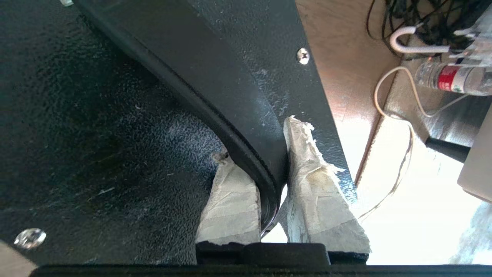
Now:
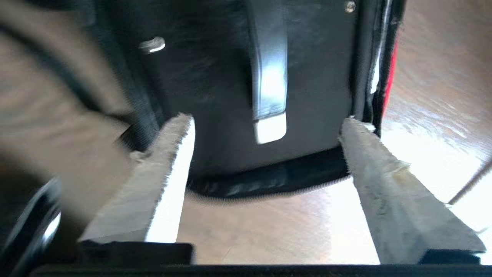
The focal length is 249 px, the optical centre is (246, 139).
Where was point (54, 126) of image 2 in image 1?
out of view
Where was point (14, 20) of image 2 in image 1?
out of view
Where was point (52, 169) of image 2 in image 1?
out of view
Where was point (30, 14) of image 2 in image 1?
out of view
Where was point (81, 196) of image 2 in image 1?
out of view
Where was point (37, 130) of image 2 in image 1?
out of view
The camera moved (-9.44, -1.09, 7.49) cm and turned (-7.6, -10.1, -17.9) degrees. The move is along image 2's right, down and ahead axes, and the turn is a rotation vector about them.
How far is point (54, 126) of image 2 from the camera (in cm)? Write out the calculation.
Same point in image 1: out of view, so can't triangulate
Estimated depth ≈ 33.5 cm
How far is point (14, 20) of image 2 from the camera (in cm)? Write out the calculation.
Same point in image 1: out of view, so can't triangulate
Estimated depth ≈ 27.1 cm
